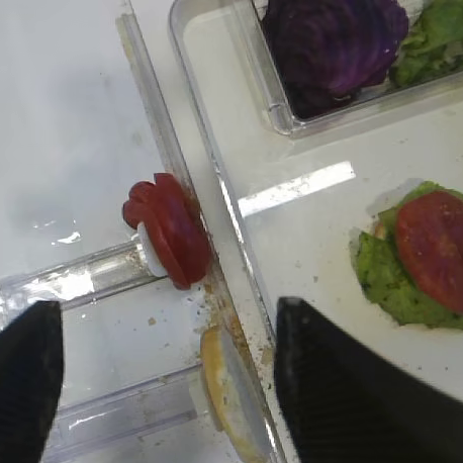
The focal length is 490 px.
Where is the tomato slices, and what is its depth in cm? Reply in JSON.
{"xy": [170, 230], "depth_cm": 32.6}
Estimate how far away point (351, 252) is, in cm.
37.0
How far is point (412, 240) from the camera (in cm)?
32.7
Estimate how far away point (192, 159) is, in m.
0.390
